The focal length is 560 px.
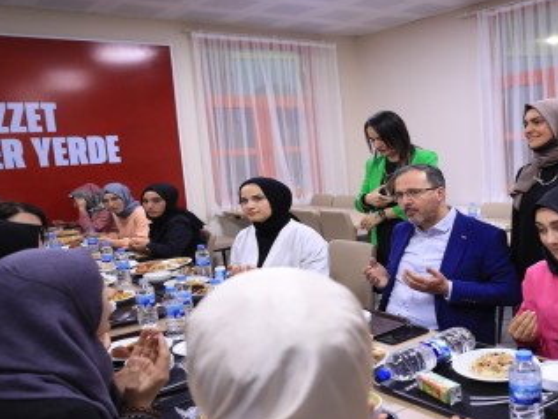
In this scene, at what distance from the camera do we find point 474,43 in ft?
20.3

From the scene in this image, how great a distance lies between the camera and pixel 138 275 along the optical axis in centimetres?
371

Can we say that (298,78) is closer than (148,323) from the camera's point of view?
No

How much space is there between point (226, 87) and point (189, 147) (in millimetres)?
852

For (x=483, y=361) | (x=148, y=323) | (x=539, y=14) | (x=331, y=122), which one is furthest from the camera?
(x=331, y=122)

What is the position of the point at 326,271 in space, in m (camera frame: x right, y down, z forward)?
(0.29, 0.37, 3.36)

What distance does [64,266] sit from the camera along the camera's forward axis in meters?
1.35

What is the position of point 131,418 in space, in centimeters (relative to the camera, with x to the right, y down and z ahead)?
(-35, 51, 147)

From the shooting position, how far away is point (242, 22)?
22.3 ft

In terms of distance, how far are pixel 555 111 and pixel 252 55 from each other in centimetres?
509

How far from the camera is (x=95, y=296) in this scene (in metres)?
1.40

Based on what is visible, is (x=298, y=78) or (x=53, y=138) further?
(x=298, y=78)

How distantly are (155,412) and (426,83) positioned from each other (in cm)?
613

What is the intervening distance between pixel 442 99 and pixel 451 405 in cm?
590

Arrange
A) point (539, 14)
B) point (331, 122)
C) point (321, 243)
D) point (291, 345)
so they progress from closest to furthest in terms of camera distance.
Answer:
point (291, 345) → point (321, 243) → point (539, 14) → point (331, 122)

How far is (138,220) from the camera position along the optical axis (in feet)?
18.4

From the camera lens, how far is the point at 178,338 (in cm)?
229

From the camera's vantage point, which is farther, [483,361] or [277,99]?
[277,99]

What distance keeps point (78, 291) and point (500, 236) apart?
1.70 m

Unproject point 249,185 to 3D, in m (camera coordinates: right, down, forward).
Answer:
(-0.16, -0.14, 3.36)

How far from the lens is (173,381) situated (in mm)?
1831

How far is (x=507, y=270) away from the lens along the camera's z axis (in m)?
2.30

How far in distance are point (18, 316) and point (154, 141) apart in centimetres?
568
